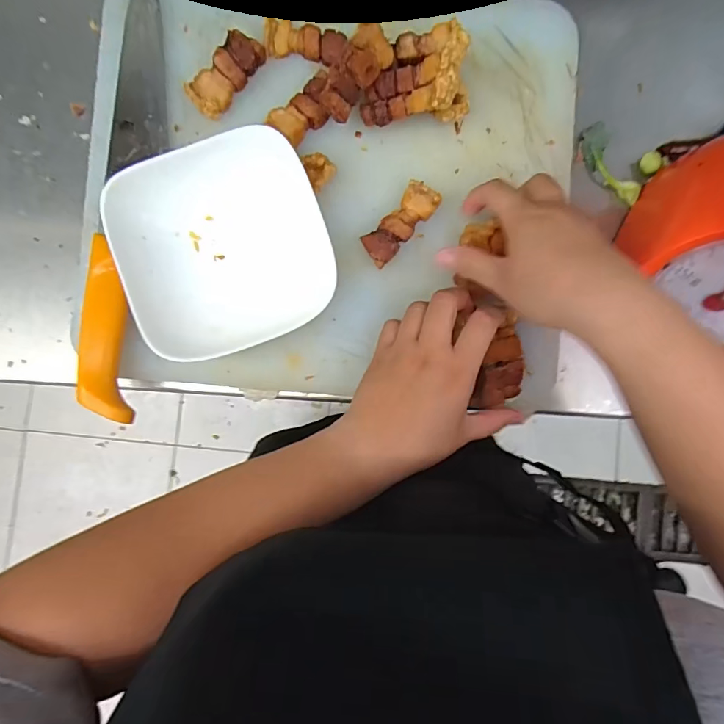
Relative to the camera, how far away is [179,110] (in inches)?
14.49

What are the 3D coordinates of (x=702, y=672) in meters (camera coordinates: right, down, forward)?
(0.111, 0.101, 0.146)

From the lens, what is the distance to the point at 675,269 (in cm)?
33.7

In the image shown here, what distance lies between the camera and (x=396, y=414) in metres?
0.290

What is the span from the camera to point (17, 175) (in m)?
0.384

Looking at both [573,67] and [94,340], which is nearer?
[94,340]

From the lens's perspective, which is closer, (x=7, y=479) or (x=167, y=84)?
(x=167, y=84)

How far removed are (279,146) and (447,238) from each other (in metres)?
0.148

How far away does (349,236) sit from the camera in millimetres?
359

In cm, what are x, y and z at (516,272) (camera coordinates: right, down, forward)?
(9.6, -5.6, 28.0)

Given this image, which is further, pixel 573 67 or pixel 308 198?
pixel 573 67

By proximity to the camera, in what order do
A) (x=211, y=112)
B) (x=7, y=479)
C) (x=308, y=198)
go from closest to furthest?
(x=308, y=198)
(x=211, y=112)
(x=7, y=479)

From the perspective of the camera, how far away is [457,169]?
0.366m

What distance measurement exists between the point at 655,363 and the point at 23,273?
472 mm

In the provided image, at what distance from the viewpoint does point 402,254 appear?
1.203ft

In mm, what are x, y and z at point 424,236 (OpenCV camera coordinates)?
(51, -102, 367)

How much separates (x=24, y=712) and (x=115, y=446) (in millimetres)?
1154

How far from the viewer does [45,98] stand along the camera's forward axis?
0.389 m

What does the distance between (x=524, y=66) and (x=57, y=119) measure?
15.79 inches

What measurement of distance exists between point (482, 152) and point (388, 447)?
256 mm

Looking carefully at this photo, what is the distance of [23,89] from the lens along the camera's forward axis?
388 millimetres

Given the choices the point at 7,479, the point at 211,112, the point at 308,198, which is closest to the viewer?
the point at 308,198

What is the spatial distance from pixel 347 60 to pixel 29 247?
305mm
